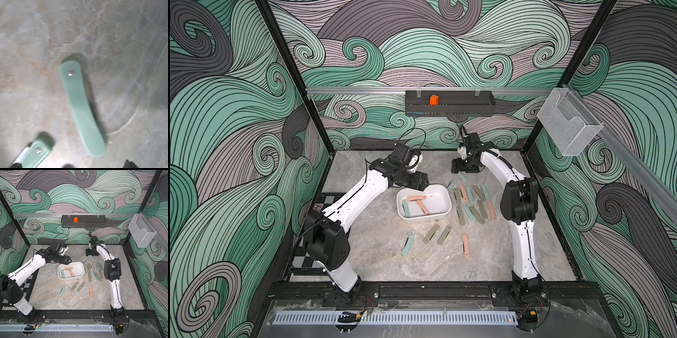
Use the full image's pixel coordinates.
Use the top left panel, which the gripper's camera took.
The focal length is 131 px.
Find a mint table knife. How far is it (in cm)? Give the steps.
Pixel: (82, 108)
Edges: (67, 61), (97, 156)
Size in pixels = sqrt((97 - 67)^2 + (156 - 61)^2) = 100 px
True size: about 10.0 cm
Distance from the camera = focal length * true size / size in pixels = 131 * 10.0 / 100 = 13.1 cm
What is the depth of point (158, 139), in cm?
13.7
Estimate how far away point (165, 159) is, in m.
0.14
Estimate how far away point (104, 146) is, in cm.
13.9
